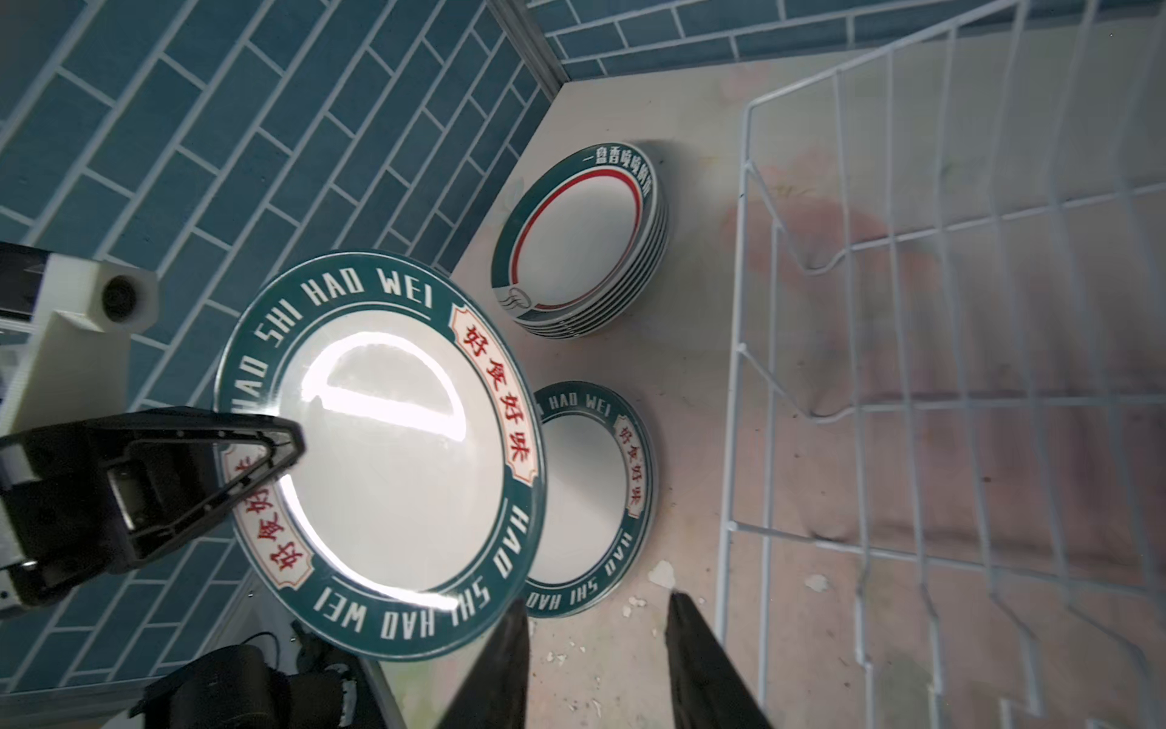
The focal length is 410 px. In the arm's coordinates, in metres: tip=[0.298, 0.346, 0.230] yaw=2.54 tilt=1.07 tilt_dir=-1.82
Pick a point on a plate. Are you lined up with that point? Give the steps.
Plate: at (390, 537)
Spot straight below the gripper: (771, 618)
Offset right in the image: about -0.138 m
Offset up in the image: about 0.033 m
Image right, in the arm's axes = (cos(yaw), sin(yaw)) = (cos(2.54), sin(2.54)) = (-0.824, 0.566)
Image up, in the arm's axes = (-sin(yaw), cos(yaw)) = (-0.566, -0.824)
Move = offset right * image right + offset up * image up = -0.138 * (-0.824, 0.566) + 0.033 * (-0.566, -0.824) = (0.095, -0.105) m
New position = tip + move = (0.298, 0.346) + (0.095, -0.105) = (0.393, 0.241) m
Distance to move = sqrt(0.095^2 + (-0.105)^2) = 0.142 m
Lined up (within 0.02 m)? 0.142 >= 0.02, so no
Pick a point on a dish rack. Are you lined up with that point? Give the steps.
Dish rack: at (998, 216)
Spot straight below the gripper: (771, 618)
Offset right in the image: about 0.185 m
Offset up in the image: about 0.213 m
Image right, in the arm's axes = (cos(yaw), sin(yaw)) = (cos(2.54), sin(2.54)) = (-0.824, 0.566)
Image up, in the arm's axes = (-sin(yaw), cos(yaw)) = (-0.566, -0.824)
Move = offset right * image right + offset up * image up = 0.185 * (-0.824, 0.566) + 0.213 * (-0.566, -0.824) = (-0.273, -0.071) m
New position = tip + move = (0.298, 0.346) + (-0.273, -0.071) = (0.025, 0.275) m
Distance to move = sqrt((-0.273)^2 + (-0.071)^2) = 0.282 m
Lined up (within 0.02 m)? 0.282 >= 0.02, so no
